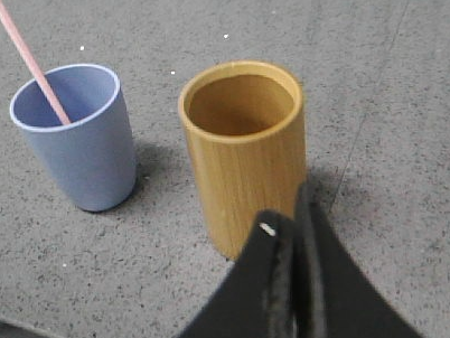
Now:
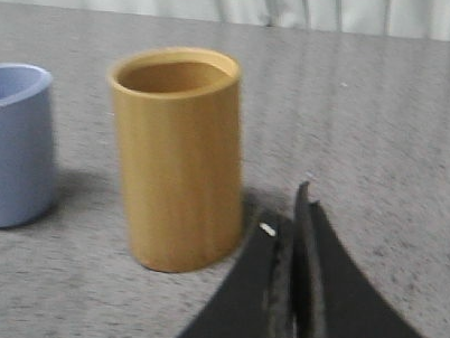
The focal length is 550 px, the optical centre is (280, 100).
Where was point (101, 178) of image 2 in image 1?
[176, 154]
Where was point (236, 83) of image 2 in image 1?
[301, 111]
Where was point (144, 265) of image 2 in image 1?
[224, 255]
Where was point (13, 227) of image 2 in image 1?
[107, 211]
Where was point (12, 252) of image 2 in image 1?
[108, 238]
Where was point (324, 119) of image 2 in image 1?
[381, 77]
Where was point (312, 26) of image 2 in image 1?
out of view
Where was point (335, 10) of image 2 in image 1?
out of view
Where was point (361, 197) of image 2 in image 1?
[418, 179]
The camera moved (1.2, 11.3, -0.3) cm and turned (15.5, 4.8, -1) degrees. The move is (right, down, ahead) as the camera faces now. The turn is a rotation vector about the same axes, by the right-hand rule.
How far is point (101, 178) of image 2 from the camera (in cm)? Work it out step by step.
Same point in image 1: (176, 154)
Lens distortion: small
Corrected for the turn = (176, 154) rotated by (-15.5, -4.8, 1) degrees = (116, 313)
Shift in y = 313 - 178 = 135 px
Pixels from centre = 313 - 100 = 213 px
Depth = (focal length * move down - pixels from centre * move ahead) / shift = (550 * 11.3 - 213 * (-0.3)) / 135 = (6215 - (-63.9)) / 135 = 6278.9 / 135 = 46.5 cm
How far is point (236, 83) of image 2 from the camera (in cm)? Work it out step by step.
Same point in image 1: (301, 111)
Lens distortion: small
Corrected for the turn = (301, 111) rotated by (-15.5, -4.8, 1) degrees = (253, 265)
Shift in y = 265 - 83 = 182 px
Pixels from centre = 265 - 100 = 165 px
Depth = (focal length * move down - pixels from centre * move ahead) / shift = (550 * 11.3 - 165 * (-0.3)) / 182 = (6215 - (-49.5)) / 182 = 6264.5 / 182 = 34.4 cm
